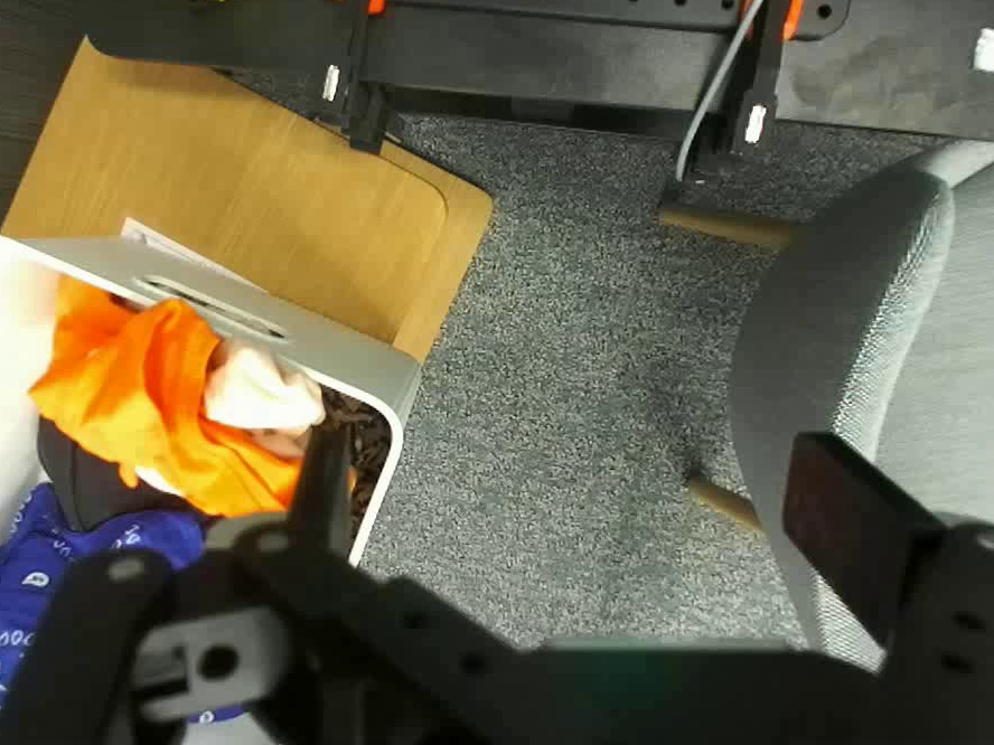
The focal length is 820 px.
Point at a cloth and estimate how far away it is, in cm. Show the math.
Location: (116, 390)
Endpoints: (146, 473), (202, 320)
Size in the image = sqrt((202 - 146)^2 + (473 - 320)^2) = 163 px
Physical size ≈ 9.4 cm
Depth = focal length * physical size / size in the image = 820 * 9.4 / 163 = 47.3 cm
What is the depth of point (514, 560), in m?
1.33
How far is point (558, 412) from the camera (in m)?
1.28
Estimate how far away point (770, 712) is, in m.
0.09
